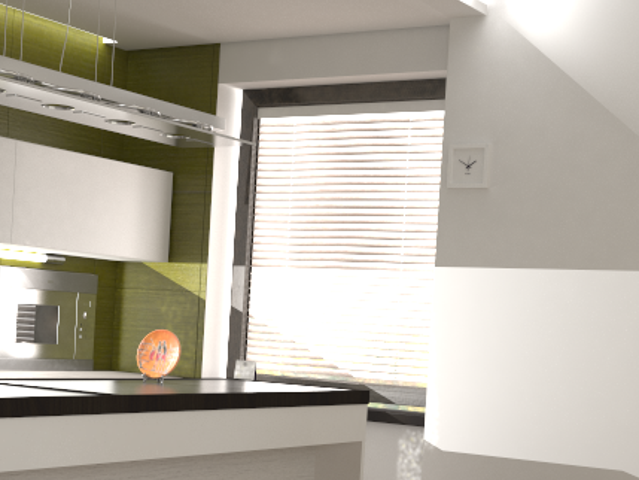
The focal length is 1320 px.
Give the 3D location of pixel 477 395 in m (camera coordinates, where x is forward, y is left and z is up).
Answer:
(5.37, -0.64, -0.64)

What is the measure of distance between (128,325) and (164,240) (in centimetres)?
48

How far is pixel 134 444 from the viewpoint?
12.6 ft

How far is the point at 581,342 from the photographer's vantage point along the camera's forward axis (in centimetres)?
516

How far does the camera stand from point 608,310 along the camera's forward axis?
202 inches

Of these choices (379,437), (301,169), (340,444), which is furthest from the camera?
(301,169)

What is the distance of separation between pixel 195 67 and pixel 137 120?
2205mm

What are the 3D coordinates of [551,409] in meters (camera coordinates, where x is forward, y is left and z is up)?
(5.20, -0.92, -0.67)

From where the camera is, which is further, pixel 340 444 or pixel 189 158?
pixel 189 158

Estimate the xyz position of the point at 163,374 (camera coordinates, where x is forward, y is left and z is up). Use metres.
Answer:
(4.69, 0.56, -0.48)

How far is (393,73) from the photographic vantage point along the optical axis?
5.85 meters

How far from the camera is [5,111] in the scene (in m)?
5.91

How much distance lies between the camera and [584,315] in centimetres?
517

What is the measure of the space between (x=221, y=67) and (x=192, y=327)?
48.4 inches

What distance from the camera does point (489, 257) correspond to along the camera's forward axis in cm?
540

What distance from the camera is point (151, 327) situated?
6414 millimetres

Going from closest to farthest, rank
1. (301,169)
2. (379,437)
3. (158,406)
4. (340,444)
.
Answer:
1. (158,406)
2. (340,444)
3. (379,437)
4. (301,169)

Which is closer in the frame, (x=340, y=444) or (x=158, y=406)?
(x=158, y=406)

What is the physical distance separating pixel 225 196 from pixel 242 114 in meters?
0.40

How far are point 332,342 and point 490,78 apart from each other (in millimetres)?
1435

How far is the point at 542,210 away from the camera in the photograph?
5.30 meters

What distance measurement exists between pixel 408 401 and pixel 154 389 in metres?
1.85

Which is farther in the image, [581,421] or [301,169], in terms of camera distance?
[301,169]
